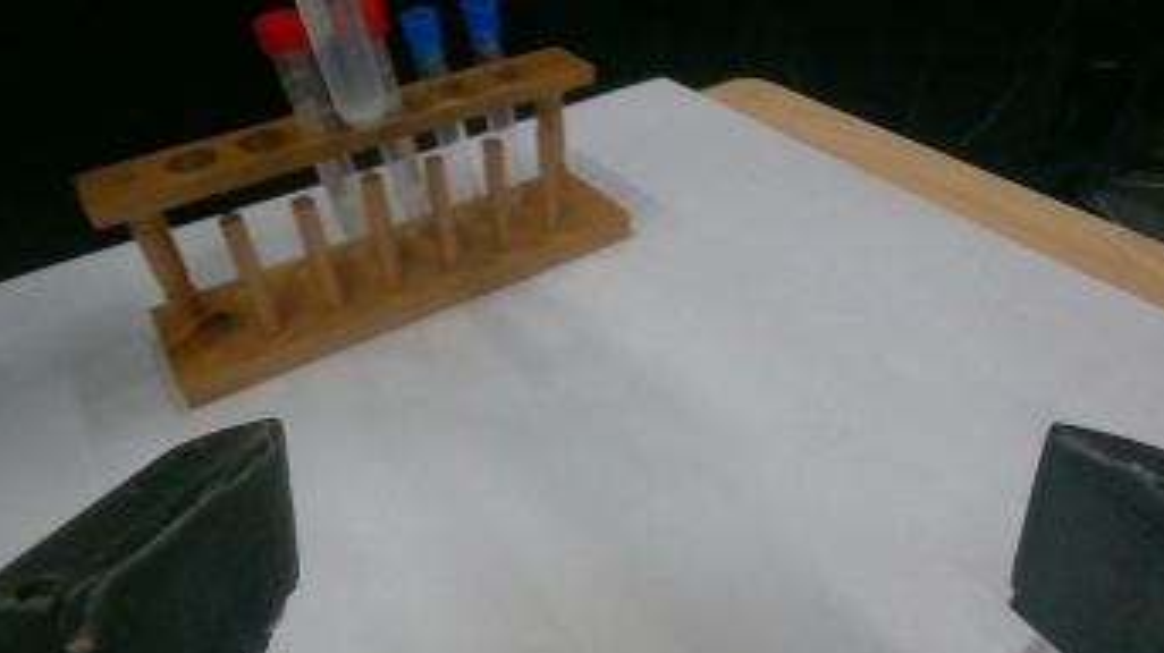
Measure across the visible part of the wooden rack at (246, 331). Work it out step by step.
Physical size ≈ 20.1 cm
Opposite edges: (161, 283), (563, 168)
Apparent size = √((563 − 161)² + (283 − 168)²) = 418 px
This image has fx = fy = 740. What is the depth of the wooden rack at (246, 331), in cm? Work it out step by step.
Distance from the camera = focal length × physical size ÷ apparent size = 740 × 20.1 ÷ 418 = 35.6 cm
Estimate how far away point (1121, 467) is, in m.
0.072
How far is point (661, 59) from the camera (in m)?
1.334
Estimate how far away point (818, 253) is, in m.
0.396
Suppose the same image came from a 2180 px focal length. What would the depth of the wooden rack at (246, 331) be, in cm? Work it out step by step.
Distance from the camera = focal length × physical size ÷ apparent size = 2180 × 20.1 ÷ 418 = 104.8 cm
